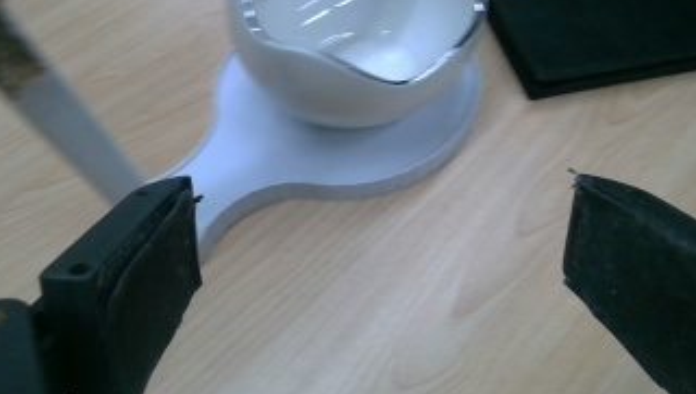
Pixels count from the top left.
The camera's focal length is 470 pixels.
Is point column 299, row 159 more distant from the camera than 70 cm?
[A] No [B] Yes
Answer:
[A] No
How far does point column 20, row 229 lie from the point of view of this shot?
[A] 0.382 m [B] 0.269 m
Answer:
[B] 0.269 m
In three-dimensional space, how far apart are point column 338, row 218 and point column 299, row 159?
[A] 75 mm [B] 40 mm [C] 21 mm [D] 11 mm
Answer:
[B] 40 mm
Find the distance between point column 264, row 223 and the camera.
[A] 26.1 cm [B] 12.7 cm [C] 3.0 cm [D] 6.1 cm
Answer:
[A] 26.1 cm
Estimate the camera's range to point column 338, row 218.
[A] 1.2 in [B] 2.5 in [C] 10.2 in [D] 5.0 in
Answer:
[C] 10.2 in
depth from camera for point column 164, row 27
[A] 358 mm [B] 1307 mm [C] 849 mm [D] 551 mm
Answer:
[A] 358 mm
